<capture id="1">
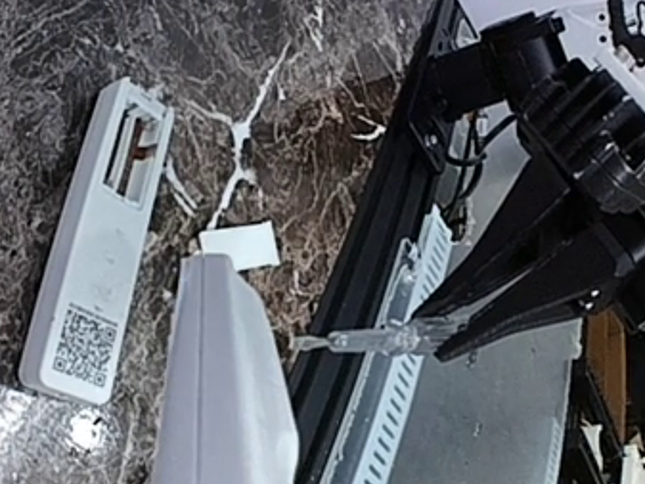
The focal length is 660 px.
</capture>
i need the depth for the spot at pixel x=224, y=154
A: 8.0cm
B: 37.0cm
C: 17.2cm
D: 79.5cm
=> B
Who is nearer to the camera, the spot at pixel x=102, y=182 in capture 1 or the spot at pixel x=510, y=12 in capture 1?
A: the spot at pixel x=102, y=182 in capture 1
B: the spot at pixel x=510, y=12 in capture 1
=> A
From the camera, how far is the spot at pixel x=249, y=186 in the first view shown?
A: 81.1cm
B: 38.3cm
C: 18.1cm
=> B
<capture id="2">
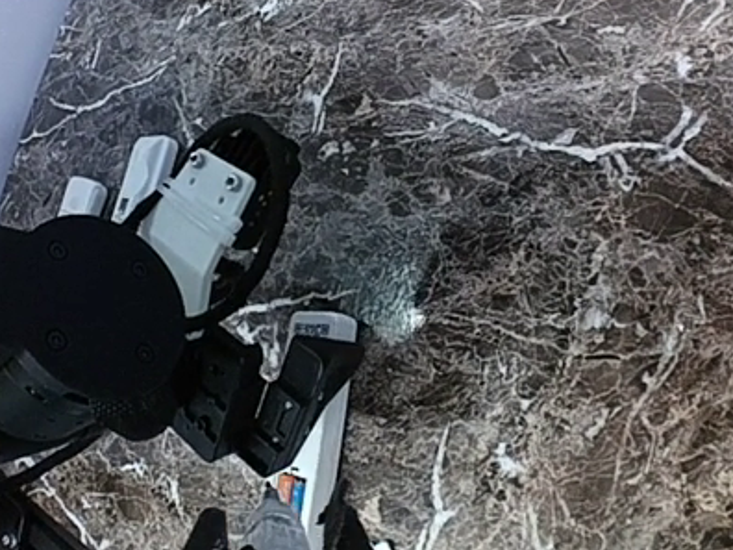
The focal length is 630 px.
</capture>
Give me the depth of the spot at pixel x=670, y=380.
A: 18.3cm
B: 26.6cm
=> B
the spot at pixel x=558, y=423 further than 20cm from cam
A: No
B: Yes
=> B
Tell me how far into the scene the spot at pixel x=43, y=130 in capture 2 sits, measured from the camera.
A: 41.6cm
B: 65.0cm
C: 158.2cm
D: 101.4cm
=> B
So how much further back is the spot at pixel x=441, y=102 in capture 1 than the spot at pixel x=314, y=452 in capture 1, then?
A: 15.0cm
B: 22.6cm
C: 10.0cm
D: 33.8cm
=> B
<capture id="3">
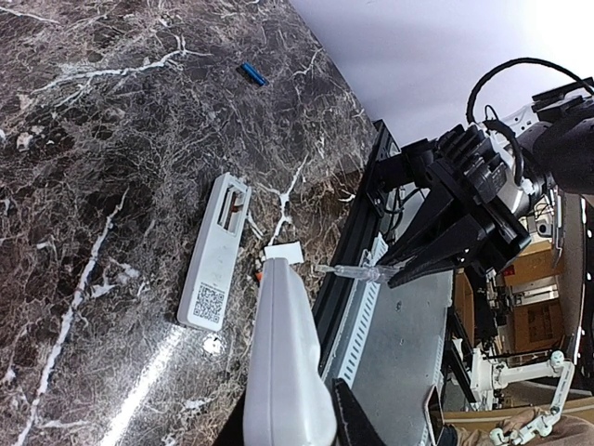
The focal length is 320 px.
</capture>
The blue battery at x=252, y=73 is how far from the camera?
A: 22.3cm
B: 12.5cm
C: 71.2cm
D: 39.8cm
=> D
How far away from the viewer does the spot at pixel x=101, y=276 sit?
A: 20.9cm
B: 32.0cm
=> A
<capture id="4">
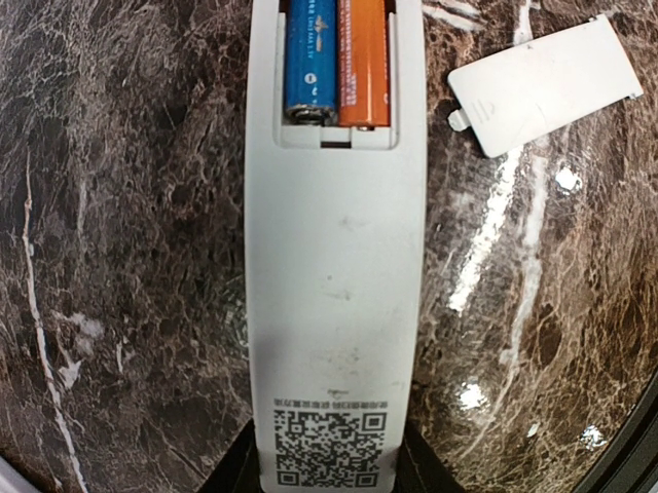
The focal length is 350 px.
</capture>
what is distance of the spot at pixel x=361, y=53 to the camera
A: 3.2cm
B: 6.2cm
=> B
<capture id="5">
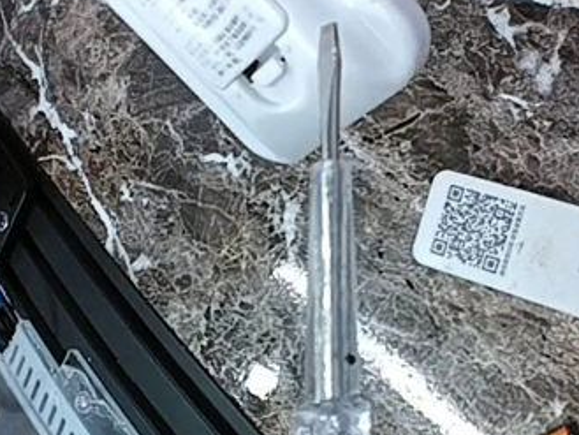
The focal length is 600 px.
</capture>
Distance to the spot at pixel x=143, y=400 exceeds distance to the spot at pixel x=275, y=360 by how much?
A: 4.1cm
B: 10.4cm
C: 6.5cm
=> A
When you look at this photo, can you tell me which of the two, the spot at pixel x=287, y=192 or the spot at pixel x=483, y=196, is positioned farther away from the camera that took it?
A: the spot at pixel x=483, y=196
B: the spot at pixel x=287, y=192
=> B
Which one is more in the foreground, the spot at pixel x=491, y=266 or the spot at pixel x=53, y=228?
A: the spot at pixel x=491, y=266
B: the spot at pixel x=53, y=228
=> A
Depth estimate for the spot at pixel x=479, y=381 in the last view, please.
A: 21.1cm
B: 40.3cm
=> A
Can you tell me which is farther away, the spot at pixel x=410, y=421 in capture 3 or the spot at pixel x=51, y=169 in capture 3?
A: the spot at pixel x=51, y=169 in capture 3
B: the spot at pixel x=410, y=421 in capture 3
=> B
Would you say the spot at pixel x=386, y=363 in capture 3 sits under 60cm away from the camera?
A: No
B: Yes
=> B
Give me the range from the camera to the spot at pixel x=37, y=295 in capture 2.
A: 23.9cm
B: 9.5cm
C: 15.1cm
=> C
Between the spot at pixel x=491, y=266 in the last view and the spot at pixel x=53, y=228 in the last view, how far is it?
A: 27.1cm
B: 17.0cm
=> A
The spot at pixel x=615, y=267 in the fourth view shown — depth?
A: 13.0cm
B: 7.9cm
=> B
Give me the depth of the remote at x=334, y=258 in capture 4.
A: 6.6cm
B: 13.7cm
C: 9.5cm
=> A
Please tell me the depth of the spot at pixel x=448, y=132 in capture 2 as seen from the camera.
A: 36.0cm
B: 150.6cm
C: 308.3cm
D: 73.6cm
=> A
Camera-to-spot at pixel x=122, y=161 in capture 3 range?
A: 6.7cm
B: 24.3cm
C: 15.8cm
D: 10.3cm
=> B
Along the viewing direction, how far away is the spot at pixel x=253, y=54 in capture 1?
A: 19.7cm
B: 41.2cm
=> B
